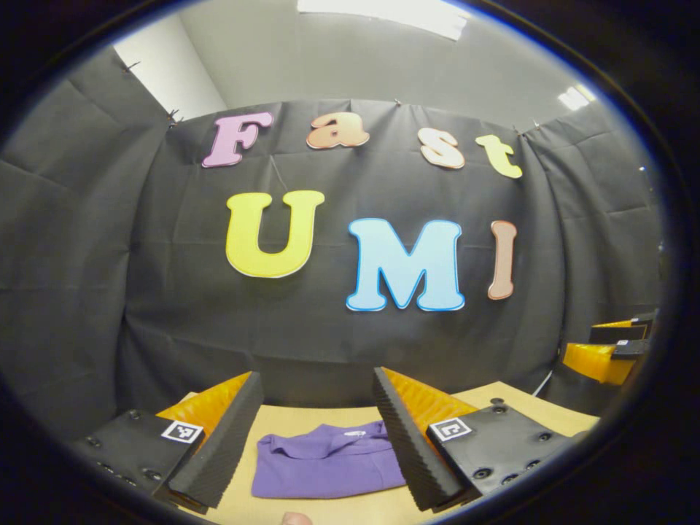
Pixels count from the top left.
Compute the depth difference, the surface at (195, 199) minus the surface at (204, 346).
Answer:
around 14.1 cm
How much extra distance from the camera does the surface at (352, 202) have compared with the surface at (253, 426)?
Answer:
around 36.0 cm
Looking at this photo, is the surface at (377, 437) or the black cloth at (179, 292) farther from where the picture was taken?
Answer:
the black cloth at (179, 292)
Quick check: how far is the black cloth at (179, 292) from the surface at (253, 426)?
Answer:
around 60.7 cm
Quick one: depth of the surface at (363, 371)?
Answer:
around 68.0 cm
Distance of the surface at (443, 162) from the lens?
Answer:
around 86.1 cm
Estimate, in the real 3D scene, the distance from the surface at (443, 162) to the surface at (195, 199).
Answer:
around 107.7 cm
